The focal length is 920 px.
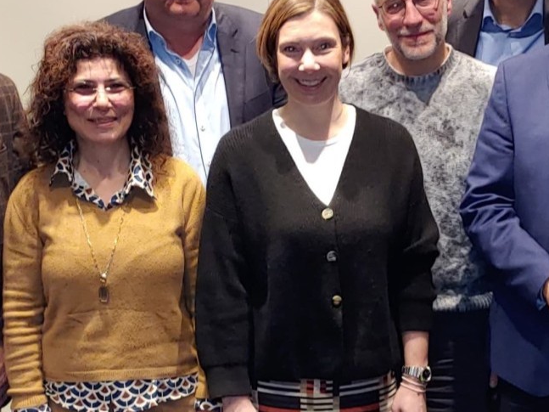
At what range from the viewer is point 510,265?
202 centimetres

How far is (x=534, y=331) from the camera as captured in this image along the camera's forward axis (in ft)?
6.78

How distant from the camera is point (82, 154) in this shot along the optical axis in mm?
2175

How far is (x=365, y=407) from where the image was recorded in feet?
6.61

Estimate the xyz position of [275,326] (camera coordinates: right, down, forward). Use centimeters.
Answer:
(0, 26, 198)

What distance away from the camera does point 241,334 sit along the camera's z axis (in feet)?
6.56

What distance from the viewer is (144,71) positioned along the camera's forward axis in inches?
84.5

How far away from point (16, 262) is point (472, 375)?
110 centimetres

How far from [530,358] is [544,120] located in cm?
55

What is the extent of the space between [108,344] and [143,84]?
0.60 meters

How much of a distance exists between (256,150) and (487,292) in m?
0.69

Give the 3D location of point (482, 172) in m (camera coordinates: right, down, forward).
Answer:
(0.49, -0.08, 2.11)

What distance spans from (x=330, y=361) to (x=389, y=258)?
0.27 meters

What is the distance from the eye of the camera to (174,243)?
82.6 inches

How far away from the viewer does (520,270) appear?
79.1 inches

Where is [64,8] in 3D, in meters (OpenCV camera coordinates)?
(-0.82, -0.77, 3.62)

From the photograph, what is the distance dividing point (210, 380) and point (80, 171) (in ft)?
1.87

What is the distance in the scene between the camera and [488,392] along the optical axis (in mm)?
2246
